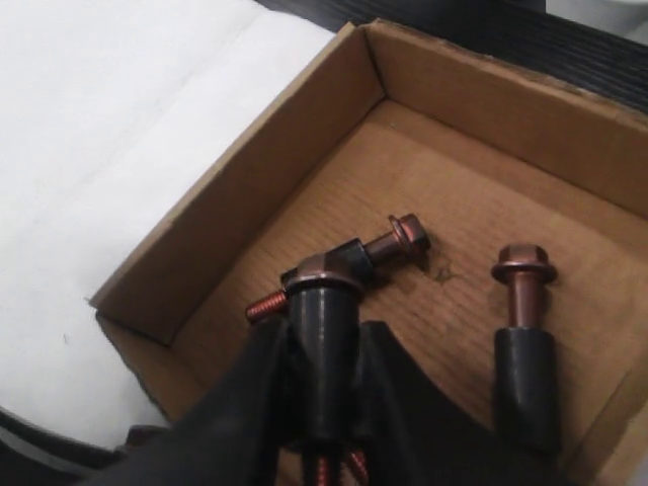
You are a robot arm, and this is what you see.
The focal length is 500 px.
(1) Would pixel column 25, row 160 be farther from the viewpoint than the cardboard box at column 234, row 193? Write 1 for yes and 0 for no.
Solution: 1
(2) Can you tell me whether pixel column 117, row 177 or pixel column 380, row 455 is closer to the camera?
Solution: Pixel column 380, row 455
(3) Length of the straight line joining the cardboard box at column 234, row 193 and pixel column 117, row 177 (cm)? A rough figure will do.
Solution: 10cm
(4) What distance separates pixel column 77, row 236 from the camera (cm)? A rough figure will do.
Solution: 25cm
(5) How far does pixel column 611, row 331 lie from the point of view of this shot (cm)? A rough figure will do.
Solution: 16cm
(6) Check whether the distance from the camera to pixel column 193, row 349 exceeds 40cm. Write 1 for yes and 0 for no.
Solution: 0
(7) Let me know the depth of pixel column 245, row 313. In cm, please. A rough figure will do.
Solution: 20cm
